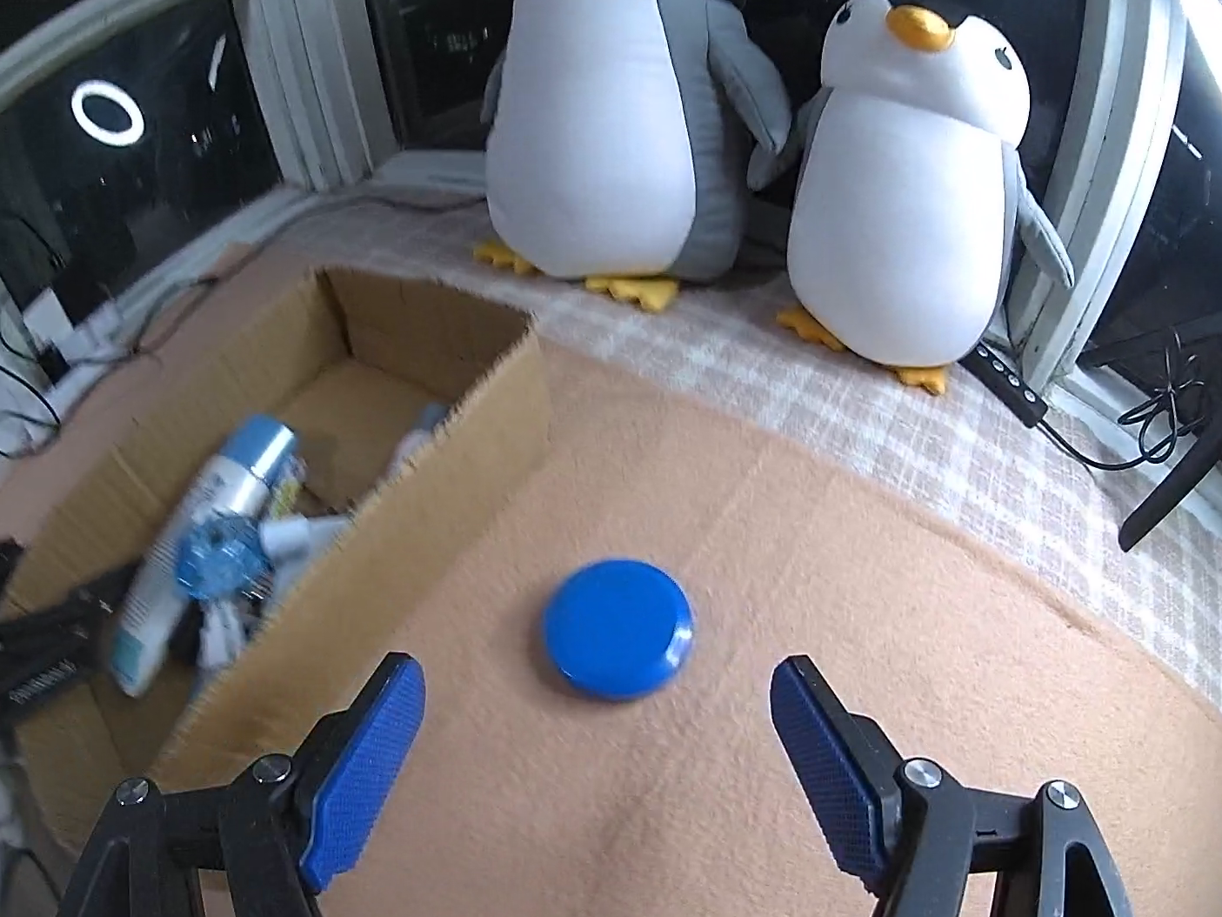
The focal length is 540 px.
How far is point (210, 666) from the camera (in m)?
0.149
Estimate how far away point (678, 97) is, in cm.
21.1
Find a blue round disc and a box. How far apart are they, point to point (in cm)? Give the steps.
Blue round disc: pixel (618, 627), depth: about 17.5 cm
Box: pixel (418, 512), depth: about 16.4 cm
Gap across the image: about 7.4 cm
Depth gap = 17.5 - 16.4 = 1.1 cm
Total distance = sqrt(gap across the image^2 + depth gap^2) = sqrt(7.4^2 + 1.1^2) = 7.5 cm
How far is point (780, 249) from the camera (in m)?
0.329
